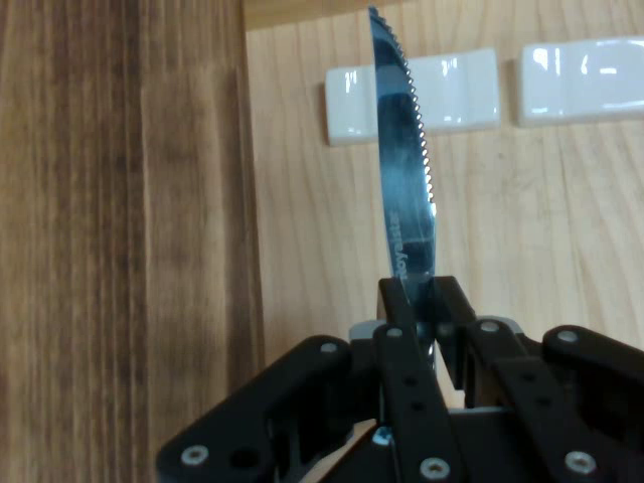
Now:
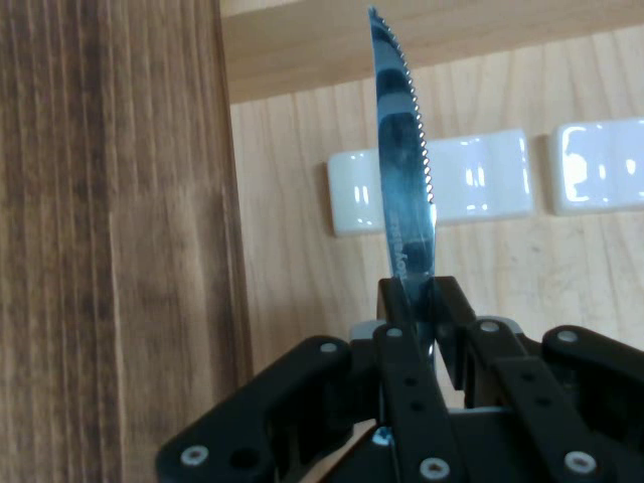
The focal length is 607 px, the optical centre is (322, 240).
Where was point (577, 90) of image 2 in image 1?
[542, 23]
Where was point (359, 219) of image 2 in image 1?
[351, 129]
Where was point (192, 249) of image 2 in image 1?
[210, 116]
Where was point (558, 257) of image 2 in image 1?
[521, 162]
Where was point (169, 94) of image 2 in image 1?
out of view
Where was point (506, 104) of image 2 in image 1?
[481, 34]
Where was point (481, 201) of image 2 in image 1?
[456, 114]
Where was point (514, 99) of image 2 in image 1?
[488, 30]
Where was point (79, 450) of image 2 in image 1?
[112, 275]
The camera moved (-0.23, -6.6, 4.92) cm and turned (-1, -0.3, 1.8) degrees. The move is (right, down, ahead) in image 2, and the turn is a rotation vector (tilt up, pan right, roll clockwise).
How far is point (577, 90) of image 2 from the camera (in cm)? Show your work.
In image 1: (542, 23)
Lens distortion: small
Corrected for the turn = (542, 23) rotated by (1, 0.3, -1.8) degrees = (540, 4)
Parallax in y = 4 - 90 = -86 px
Pixels from centre = 4 - 240 = -236 px
Depth = (focal length * move down - pixels from centre * move ahead) / parallax = (607 * (-6.6) - (-236) * 4.92) / (-86) = (-4006.2 - (-1161.12)) / (-86) = -2845.08 / (-86) = 33.1 cm
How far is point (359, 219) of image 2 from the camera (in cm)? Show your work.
In image 1: (351, 129)
Lens distortion: small
Corrected for the turn = (351, 129) rotated by (1, 0.3, -1.8) degrees = (351, 117)
Parallax in y = 117 - 219 = -102 px
Pixels from centre = 117 - 240 = -123 px
Depth = (focal length * move down - pixels from centre * move ahead) / parallax = (607 * (-6.6) - (-123) * 4.92) / (-102) = (-4006.2 - (-605.16)) / (-102) = -3401.04 / (-102) = 33.3 cm
